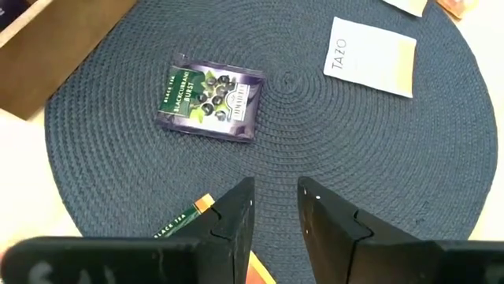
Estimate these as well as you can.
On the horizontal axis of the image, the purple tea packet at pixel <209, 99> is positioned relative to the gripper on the left.
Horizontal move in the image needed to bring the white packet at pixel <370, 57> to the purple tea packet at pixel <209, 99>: left.
